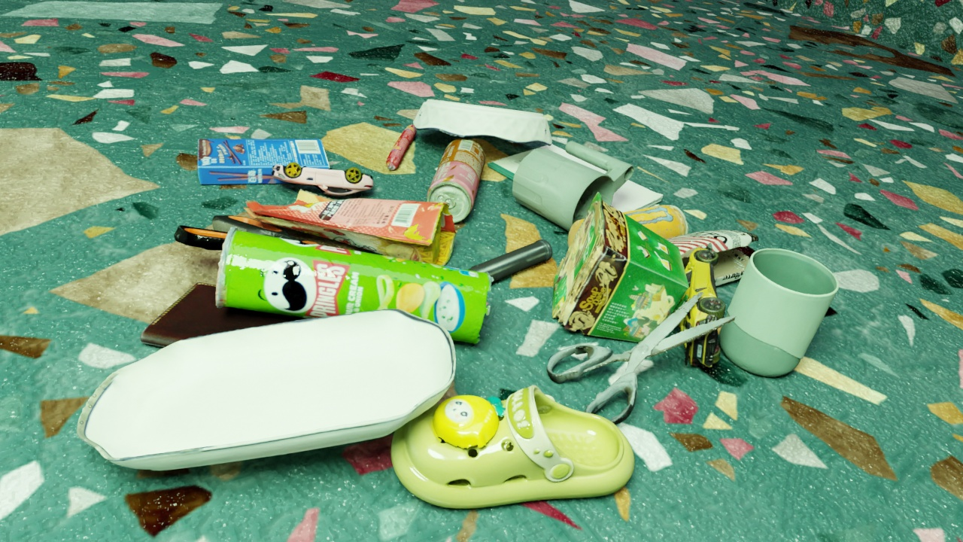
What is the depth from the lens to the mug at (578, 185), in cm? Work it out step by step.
Edge pixels: (528, 155), (611, 203)
Actual size parallel to the image plane ~ 12.3 cm
Size in the image = sqrt((611 - 528)**2 + (203 - 155)**2) = 96 px
Focal length ~ 690 px
Distance = focal length * actual size / size in the image = 690 * 12.3 / 96 = 88.4 cm
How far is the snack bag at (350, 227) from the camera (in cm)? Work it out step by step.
Edge pixels: (248, 202), (455, 236)
Actual size parallel to the image plane ~ 23.0 cm
Size in the image = sqrt((455 - 248)**2 + (236 - 202)**2) = 210 px
Distance = focal length * actual size / size in the image = 690 * 23.0 / 210 = 75.6 cm
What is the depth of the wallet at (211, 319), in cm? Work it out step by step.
Edge pixels: (147, 344), (289, 316)
Actual size parallel to the image plane ~ 13.1 cm
Size in the image = sqrt((289 - 147)**2 + (344 - 316)**2) = 145 px
Distance = focal length * actual size / size in the image = 690 * 13.1 / 145 = 62.3 cm
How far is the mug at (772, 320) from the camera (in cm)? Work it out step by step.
Edge pixels: (804, 254), (744, 369)
Actual size parallel to the image plane ~ 12.9 cm
Size in the image = sqrt((804 - 744)**2 + (369 - 254)**2) = 130 px
Distance = focal length * actual size / size in the image = 690 * 12.9 / 130 = 68.5 cm
